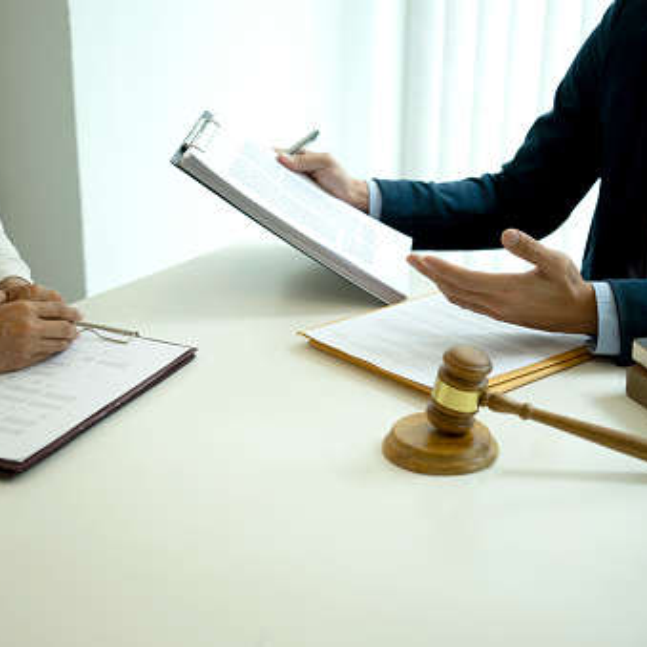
Measured along its longest side, the wooden sound block at (x=438, y=447) is about 3.5 in.
Given the gavel handle at (x=613, y=439) and the clipboard at (x=296, y=208), the farther one from the lens is the clipboard.
